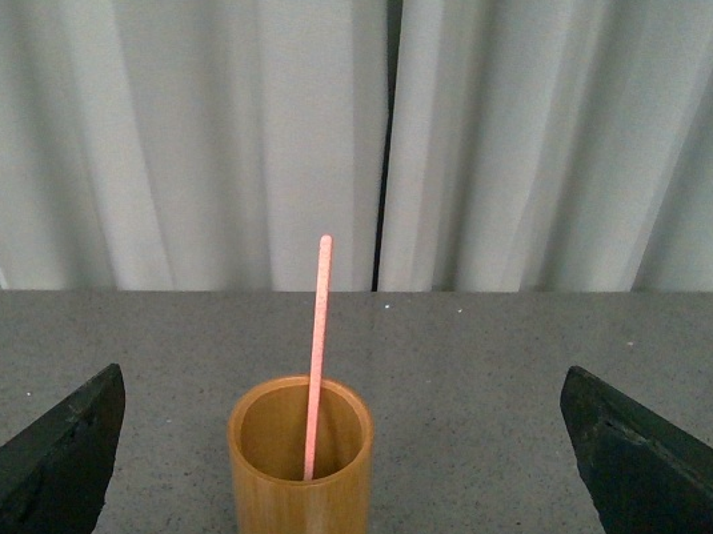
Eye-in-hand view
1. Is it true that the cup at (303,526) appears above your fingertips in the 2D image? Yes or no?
No.
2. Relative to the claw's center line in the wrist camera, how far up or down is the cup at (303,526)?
18.4cm down.
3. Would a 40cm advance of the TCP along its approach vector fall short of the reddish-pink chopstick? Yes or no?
No.
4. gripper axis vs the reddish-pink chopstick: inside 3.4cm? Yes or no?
No.
